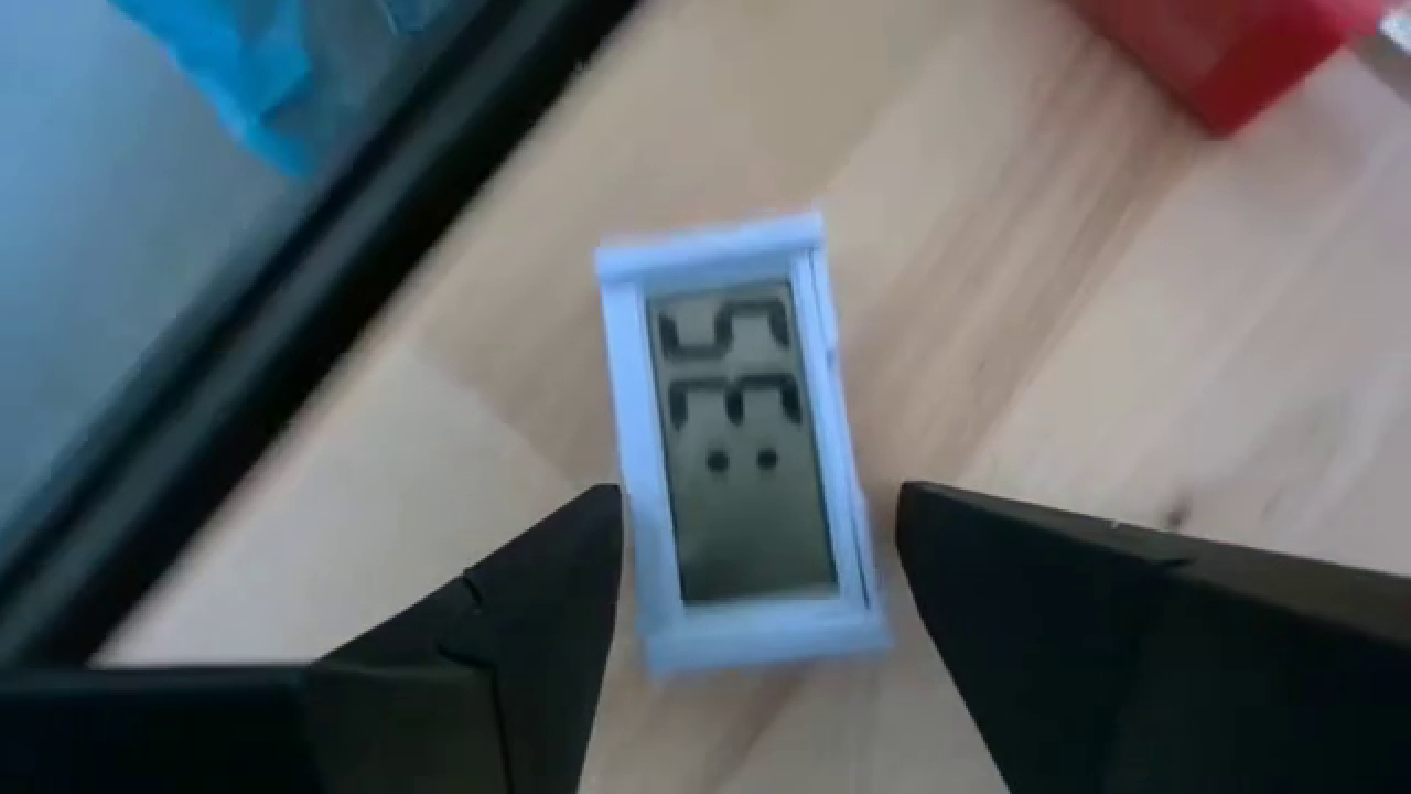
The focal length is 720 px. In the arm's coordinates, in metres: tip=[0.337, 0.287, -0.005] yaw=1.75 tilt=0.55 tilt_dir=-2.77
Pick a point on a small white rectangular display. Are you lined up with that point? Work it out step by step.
Small white rectangular display: pixel (746, 468)
Spot straight below the gripper: (772, 517)
Gap right in the picture ~ -0.004 m
Gap up in the picture ~ 0.007 m
Picture right, in the arm's axes = (cos(yaw), sin(yaw)) = (cos(1.75), sin(1.75)) = (-0.178, 0.984)
Picture up, in the arm's axes = (-sin(yaw), cos(yaw)) = (-0.984, -0.178)
Move = gap right * picture right + gap up * picture up = -0.004 * (-0.178, 0.984) + 0.007 * (-0.984, -0.178) = (-0.006, -0.005) m
Goal = tip + move = (0.337, 0.287) + (-0.006, -0.005) = (0.331, 0.282) m
Length of the move = sqrt((-0.006)**2 + (-0.005)**2) = 0.008 m
Lined up (within 0.02 m)? 0.008 < 0.02, so yes
